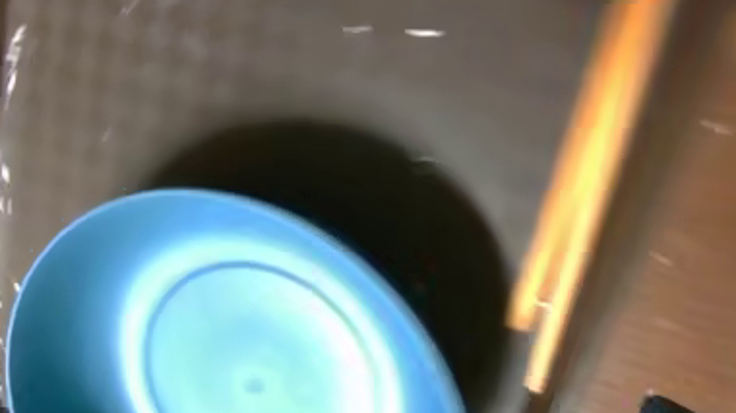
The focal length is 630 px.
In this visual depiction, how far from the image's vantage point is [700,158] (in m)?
0.229

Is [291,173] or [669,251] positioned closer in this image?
[669,251]

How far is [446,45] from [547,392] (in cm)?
14.1

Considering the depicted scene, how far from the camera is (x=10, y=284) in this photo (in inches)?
12.32

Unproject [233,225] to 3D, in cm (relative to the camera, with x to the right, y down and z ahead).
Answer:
(-5.7, 0.8, 26.2)

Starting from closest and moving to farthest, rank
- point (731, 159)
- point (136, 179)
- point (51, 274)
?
point (731, 159) → point (51, 274) → point (136, 179)

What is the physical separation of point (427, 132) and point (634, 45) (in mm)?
75

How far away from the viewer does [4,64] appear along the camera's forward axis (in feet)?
0.941

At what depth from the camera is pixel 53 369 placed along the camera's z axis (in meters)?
0.277

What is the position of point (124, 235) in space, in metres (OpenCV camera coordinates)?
(-0.103, 0.012, 0.257)

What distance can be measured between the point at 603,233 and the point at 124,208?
18.0 cm

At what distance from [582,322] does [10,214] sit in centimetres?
27.2

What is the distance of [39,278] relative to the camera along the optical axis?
0.250 meters

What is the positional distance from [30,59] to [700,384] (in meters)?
0.316

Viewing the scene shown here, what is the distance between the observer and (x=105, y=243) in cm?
25.5

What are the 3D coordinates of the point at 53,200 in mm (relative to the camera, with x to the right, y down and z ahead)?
(-155, -3, 296)

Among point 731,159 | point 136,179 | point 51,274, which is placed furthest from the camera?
point 136,179

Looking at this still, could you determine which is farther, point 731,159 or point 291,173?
point 291,173

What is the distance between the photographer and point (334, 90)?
0.826ft

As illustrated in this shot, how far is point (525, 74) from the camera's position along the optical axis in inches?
9.22

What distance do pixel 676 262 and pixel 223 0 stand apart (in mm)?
201

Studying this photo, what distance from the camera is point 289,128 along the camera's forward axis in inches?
10.22

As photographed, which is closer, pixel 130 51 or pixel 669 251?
pixel 669 251
